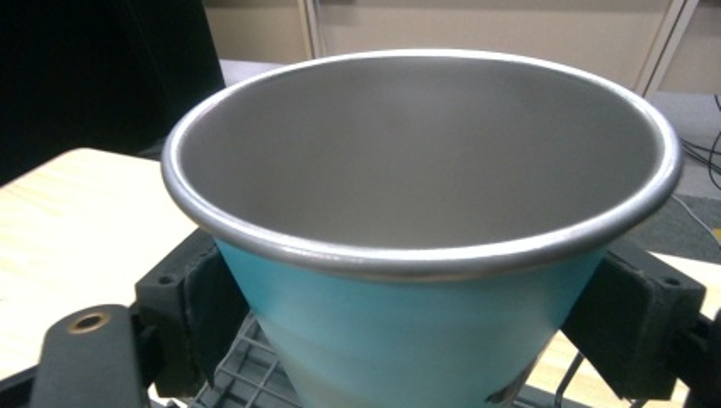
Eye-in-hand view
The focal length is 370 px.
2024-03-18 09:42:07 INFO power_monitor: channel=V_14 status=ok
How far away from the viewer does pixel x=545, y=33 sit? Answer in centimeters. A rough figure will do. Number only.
122
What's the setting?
It is an indoor space with a light wooden table and beige panels behind it.
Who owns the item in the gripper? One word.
Unknown
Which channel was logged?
Channel V_14
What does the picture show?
A teal metal cup with a silver rim and a grey interior is seen up close between black gripper fingers, with a light wooden table behind it.
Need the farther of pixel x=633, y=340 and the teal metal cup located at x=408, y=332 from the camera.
pixel x=633, y=340
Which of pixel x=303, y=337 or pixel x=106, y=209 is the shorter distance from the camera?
pixel x=303, y=337
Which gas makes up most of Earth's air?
Nitrogen
